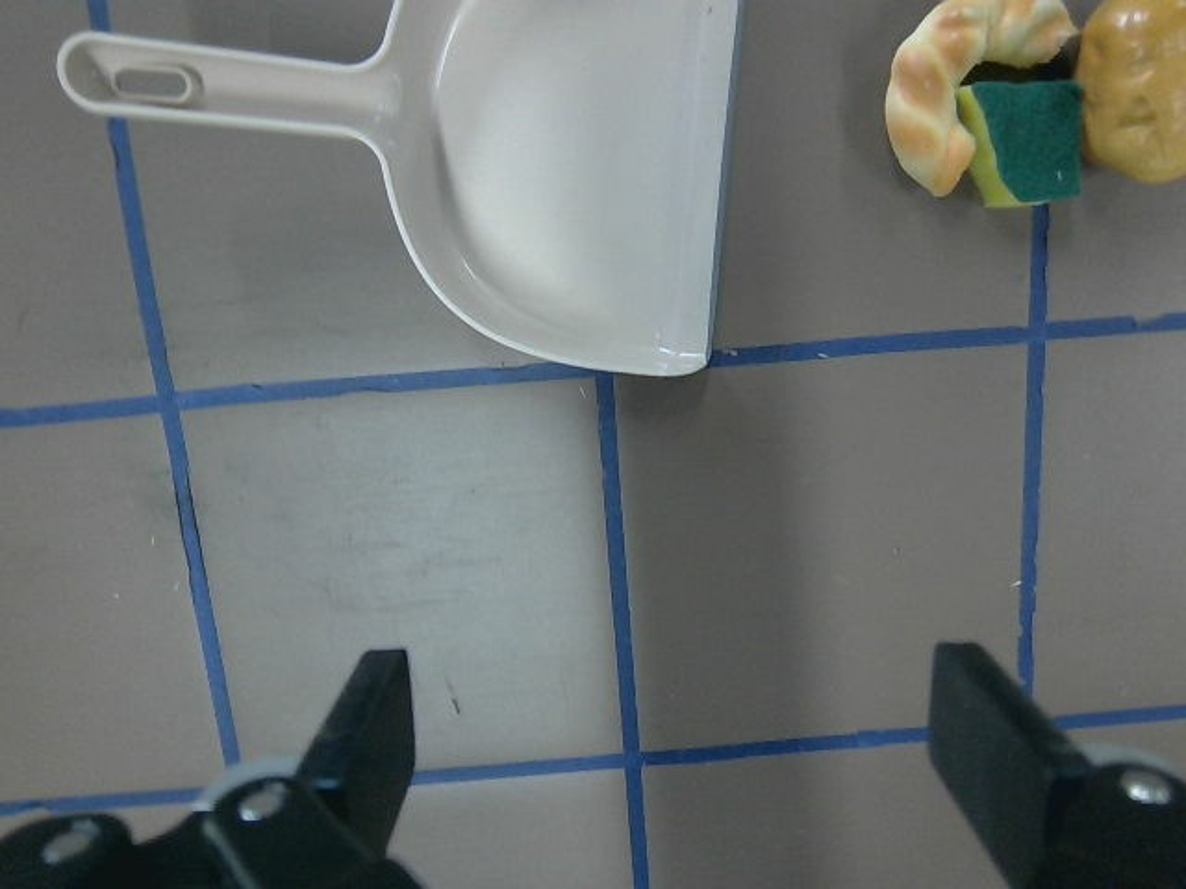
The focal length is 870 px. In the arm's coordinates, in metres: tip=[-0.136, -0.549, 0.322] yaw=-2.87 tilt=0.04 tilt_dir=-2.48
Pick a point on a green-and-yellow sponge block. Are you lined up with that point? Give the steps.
Green-and-yellow sponge block: at (1027, 125)
Spot straight below the gripper: (622, 400)
Error right in the picture ≈ 0.201 m
Error up in the picture ≈ 0.138 m
Picture right, in the arm's axes = (cos(yaw), sin(yaw)) = (cos(-2.87), sin(-2.87)) = (-0.963, -0.268)
Picture up, in the arm's axes = (-sin(yaw), cos(yaw)) = (0.268, -0.963)
Move = error right × picture right + error up × picture up = 0.201 × (-0.963, -0.268) + 0.138 × (0.268, -0.963) = (-0.157, -0.187) m
Target = tip + move = (-0.136, -0.549) + (-0.157, -0.187) = (-0.293, -0.736) m
Distance to move = √((-0.157)² + (-0.187)²) = 0.244 m
Lined up (within 0.02 m)? 0.244 ≥ 0.02, so no
